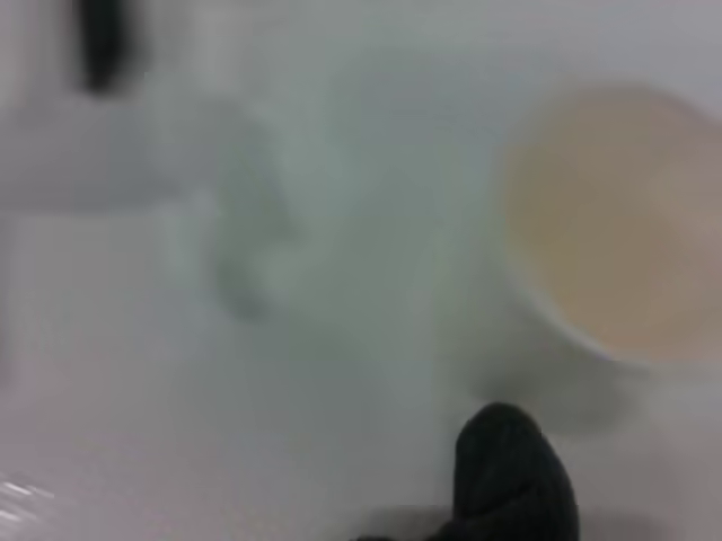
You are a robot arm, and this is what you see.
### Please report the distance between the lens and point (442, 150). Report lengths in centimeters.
Roughly 26.0 cm

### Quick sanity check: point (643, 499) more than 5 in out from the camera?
Yes

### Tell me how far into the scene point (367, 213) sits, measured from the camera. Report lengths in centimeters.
Roughly 24.3 cm

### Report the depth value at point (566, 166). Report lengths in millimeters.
Roughly 273 mm

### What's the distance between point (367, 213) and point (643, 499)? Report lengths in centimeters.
Roughly 13.6 cm

